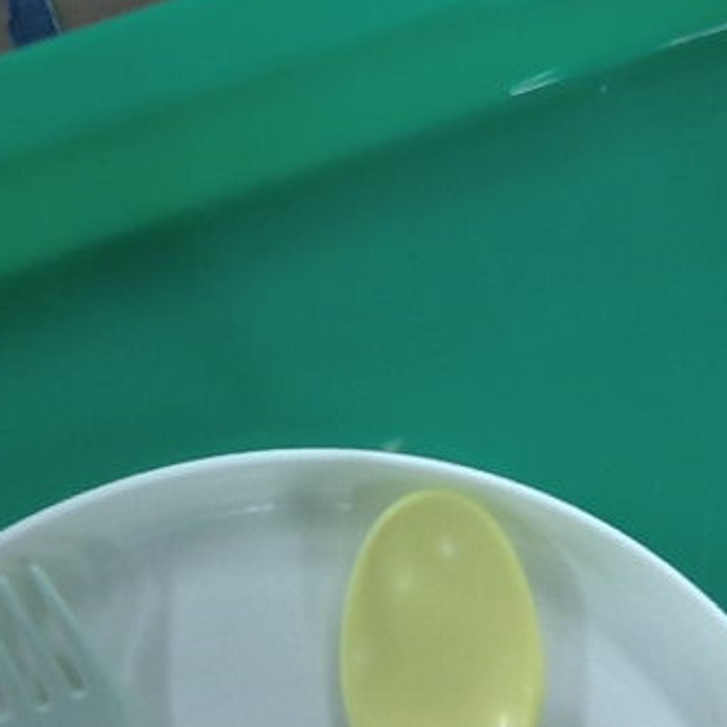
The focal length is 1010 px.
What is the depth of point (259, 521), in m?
0.176
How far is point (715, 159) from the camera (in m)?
0.189
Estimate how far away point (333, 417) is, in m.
0.183
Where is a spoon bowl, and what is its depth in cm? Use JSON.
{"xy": [441, 654], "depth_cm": 17.7}
